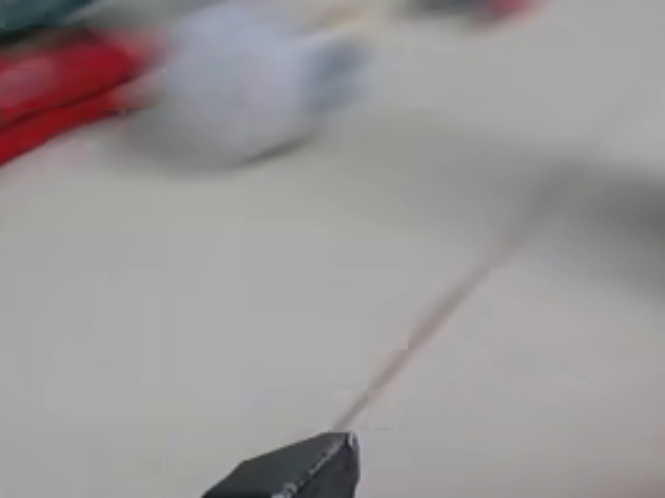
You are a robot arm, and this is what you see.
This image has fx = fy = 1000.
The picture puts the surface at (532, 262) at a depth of 427 mm.
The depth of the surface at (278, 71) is 498 mm.
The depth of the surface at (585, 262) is 424 mm.
